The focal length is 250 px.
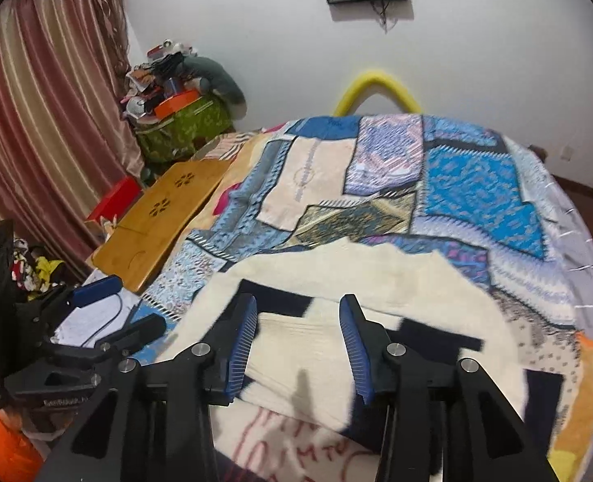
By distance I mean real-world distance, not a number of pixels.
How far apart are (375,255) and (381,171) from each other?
28.7 centimetres

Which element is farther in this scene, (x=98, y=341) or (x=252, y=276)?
(x=252, y=276)

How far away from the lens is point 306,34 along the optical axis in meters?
1.024

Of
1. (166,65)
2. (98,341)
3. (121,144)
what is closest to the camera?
(98,341)

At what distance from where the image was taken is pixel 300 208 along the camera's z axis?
0.550 m

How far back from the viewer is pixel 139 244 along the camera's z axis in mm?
619

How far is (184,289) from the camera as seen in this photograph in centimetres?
40.8

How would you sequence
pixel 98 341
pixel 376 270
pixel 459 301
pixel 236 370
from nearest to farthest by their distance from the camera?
1. pixel 236 370
2. pixel 98 341
3. pixel 459 301
4. pixel 376 270

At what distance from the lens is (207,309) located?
309 mm

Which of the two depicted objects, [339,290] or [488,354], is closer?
[488,354]

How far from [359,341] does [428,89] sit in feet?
4.640

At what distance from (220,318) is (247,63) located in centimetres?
155.5

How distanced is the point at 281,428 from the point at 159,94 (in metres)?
1.806

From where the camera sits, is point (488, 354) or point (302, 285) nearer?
point (488, 354)

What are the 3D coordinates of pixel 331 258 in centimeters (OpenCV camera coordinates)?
(4.4, 2.2, 31.3)

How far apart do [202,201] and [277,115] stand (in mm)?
1100

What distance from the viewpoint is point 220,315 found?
29.6 cm

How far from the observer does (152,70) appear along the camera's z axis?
1.164 meters

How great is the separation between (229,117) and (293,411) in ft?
5.925

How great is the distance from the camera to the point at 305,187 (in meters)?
0.575

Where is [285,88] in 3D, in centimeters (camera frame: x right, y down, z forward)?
(-6.6, -92.2, 133.7)

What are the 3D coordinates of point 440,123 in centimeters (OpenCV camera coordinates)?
(36.3, -29.5, 51.1)

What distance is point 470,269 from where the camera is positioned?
0.264 meters
